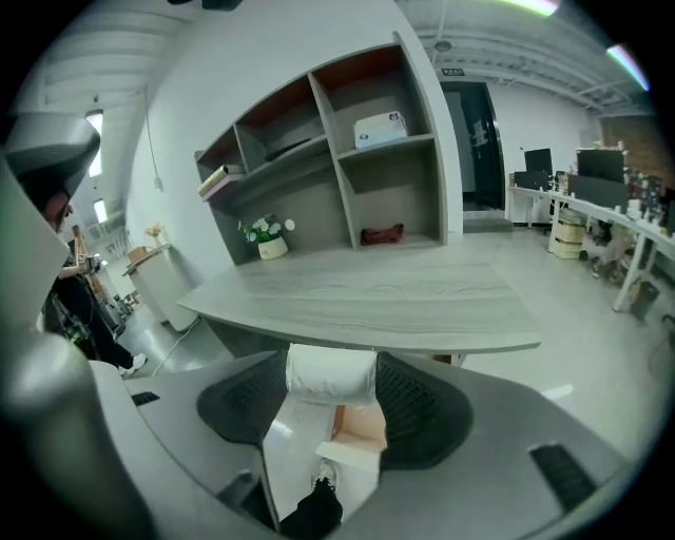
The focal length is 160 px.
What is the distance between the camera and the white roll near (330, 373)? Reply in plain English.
The white roll near (330, 373) sits 0.089 metres from the camera.

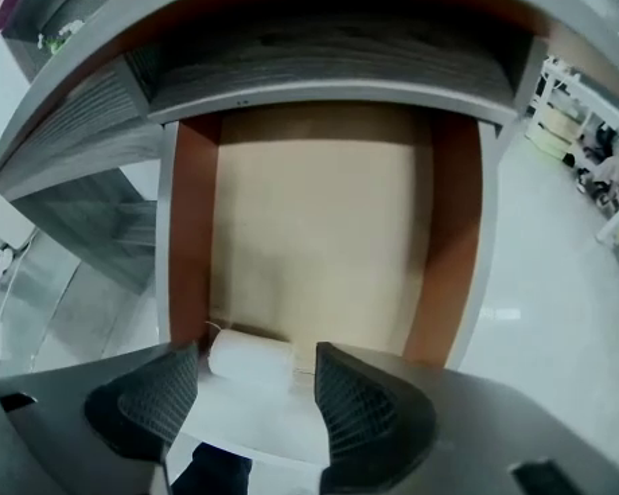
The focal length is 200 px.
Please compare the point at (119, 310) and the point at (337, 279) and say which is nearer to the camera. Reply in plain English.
Of the point at (119, 310) and the point at (337, 279), the one in front from the camera's view is the point at (337, 279).

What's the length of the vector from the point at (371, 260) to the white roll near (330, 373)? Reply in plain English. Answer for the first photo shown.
Measured point to point, the point at (371, 260) and the white roll near (330, 373) are 0.319 metres apart.

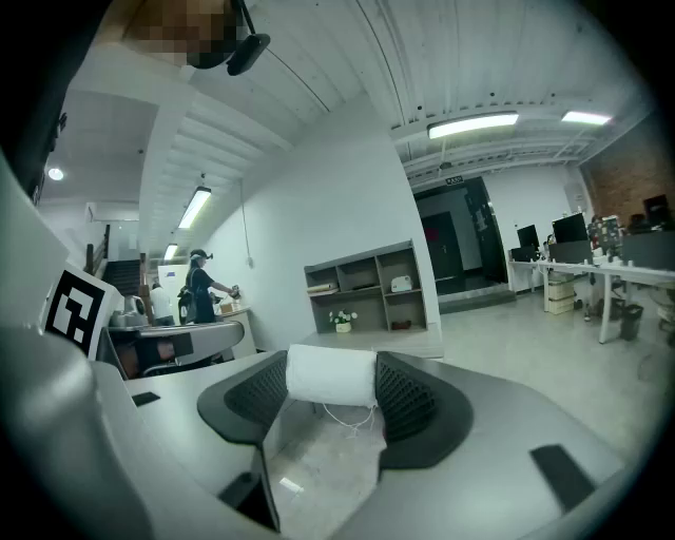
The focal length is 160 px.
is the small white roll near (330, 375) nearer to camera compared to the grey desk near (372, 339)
yes

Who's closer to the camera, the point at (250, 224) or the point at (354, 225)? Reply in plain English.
In the comparison between the point at (250, 224) and the point at (354, 225), the closer to the camera is the point at (354, 225).

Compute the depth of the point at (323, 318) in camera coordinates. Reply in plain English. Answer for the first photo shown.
The camera is separated from the point at (323, 318) by 0.237 metres.

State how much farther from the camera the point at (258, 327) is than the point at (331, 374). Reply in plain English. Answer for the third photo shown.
Relative to the camera, the point at (258, 327) is deeper than the point at (331, 374) by 1.804 metres.

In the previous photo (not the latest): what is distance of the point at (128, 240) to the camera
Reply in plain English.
The camera is separated from the point at (128, 240) by 0.434 metres.

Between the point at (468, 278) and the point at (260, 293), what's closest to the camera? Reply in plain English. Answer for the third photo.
Checking the point at (468, 278) against the point at (260, 293), the one with less depth is the point at (260, 293).

